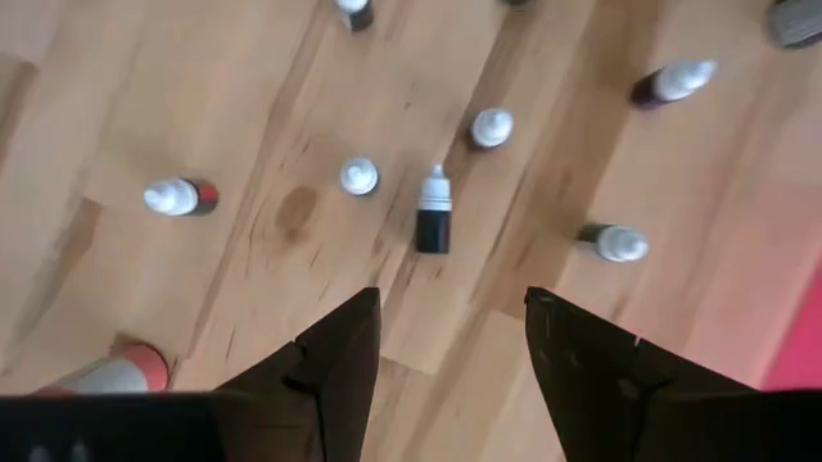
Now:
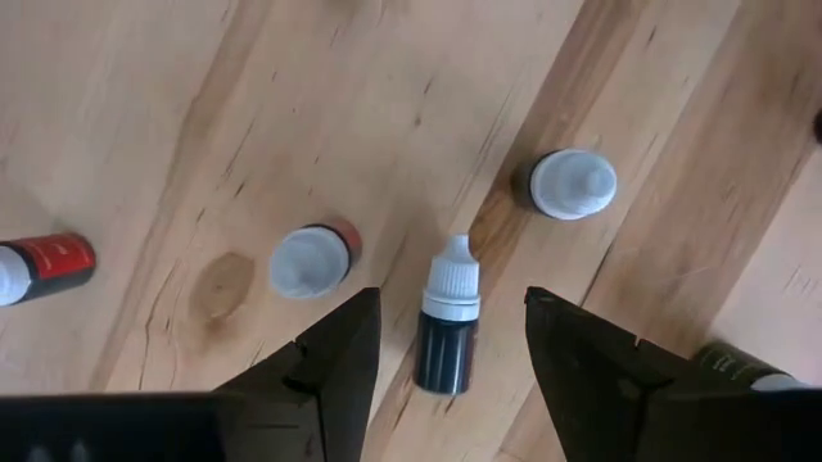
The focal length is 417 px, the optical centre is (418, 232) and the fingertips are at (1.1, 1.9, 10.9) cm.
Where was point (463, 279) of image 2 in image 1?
[441, 187]
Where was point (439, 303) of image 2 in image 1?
[428, 201]
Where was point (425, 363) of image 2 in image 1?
[422, 237]
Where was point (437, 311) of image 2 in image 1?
[427, 206]
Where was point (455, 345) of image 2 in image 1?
[438, 225]
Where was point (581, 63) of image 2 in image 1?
[498, 68]
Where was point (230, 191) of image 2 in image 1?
[299, 150]
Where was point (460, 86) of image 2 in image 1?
[432, 84]
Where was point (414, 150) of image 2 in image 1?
[407, 121]
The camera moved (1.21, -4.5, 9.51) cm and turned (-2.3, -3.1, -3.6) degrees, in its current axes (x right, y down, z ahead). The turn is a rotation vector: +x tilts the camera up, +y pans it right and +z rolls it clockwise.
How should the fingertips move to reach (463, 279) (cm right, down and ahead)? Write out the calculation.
In image 1: (441, 187)
Lens distortion: small
With the camera's turn undone = (441, 187) rotated by (2.3, 3.1, 3.6) degrees = (467, 172)
Disparity in y = 172 - 279 = -107 px
Pixels from centre = 172 - 232 = -60 px
Depth = (focal length * move down - pixels from centre * move ahead) / disparity = (417 * (-4.5) - (-60) * 9.51) / (-107) = (-1876.5 - (-570.6)) / (-107) = -1305.9 / (-107) = 12.2 cm
Right of the camera = (x - centre x) * depth / focal length = (463 - 418) * 12.2 / 417 = 1.3 cm
Down from the camera = (y - centre y) * depth / focal length = (279 - 232) * 12.2 / 417 = 1.4 cm
Offset = (right, down, depth) - fingertips = (1.3, 1.4, 12.2) - (1.1, 1.9, 10.9) = (0.2, -0.5, 1.3) cm
Between the fingers? maybe
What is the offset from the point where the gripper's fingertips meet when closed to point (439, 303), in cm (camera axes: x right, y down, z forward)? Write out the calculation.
In image 1: (428, 201)
Lens distortion: small
With the camera's turn undone = (428, 201) rotated by (2.3, 3.1, 3.6) degrees = (453, 185)
Disparity in y = 185 - 303 = -118 px
Pixels from centre = 185 - 232 = -47 px
Depth = (focal length * move down - pixels from centre * move ahead) / disparity = (417 * (-4.5) - (-47) * 9.51) / (-118) = (-1876.5 - (-446.97)) / (-118) = -1429.53 / (-118) = 12.1 cm
Right of the camera = (x - centre x) * depth / focal length = (439 - 418) * 12.1 / 417 = 0.6 cm
Down from the camera = (y - centre y) * depth / focal length = (303 - 232) * 12.1 / 417 = 2.1 cm
Offset = (right, down, depth) - fingertips = (0.6, 2.1, 12.1) - (1.1, 1.9, 10.9) = (-0.5, 0.2, 1.2) cm
Between the fingers? maybe
